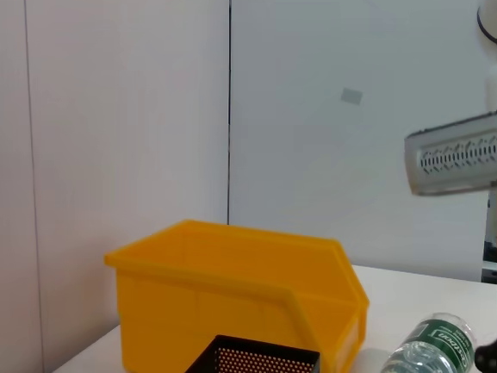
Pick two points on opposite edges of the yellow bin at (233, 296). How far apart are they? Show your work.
Physical size ≈ 23.9 cm
Edge pixels: (117, 296), (366, 296)
Size in the image = 366 - 117 = 249 px
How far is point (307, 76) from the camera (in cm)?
80.9
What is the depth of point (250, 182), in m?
0.862
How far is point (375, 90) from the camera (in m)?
0.784
